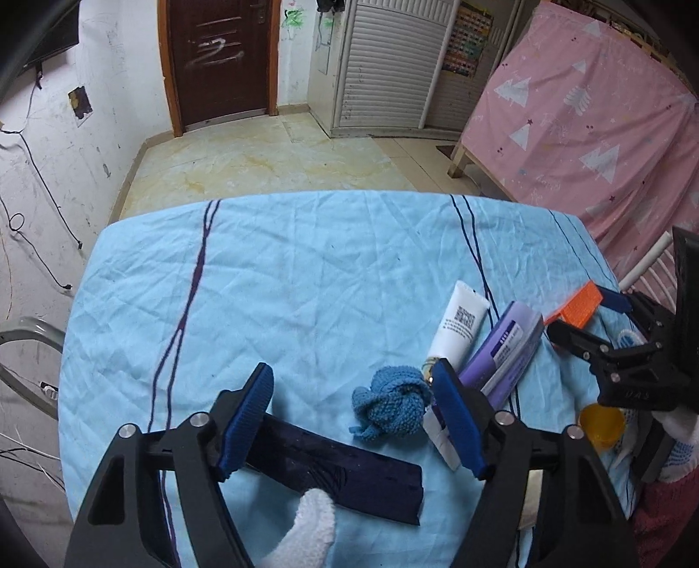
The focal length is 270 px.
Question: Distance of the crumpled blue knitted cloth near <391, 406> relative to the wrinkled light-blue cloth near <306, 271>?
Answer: About 9.6 cm, straight-line.

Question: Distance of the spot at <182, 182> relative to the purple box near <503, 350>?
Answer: About 175.0 cm, straight-line.

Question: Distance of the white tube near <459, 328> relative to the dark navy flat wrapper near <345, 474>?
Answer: About 9.9 cm, straight-line.

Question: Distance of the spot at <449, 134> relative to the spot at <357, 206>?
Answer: About 233.9 cm, straight-line.

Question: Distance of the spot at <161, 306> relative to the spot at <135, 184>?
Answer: About 190.2 cm, straight-line.

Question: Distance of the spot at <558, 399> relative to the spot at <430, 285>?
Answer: About 13.1 cm, straight-line.

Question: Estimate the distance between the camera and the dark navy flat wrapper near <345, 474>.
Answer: It's roughly 10.1 cm from the lens.

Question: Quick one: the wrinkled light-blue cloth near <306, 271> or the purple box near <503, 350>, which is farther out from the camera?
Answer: The wrinkled light-blue cloth, it's more distant.

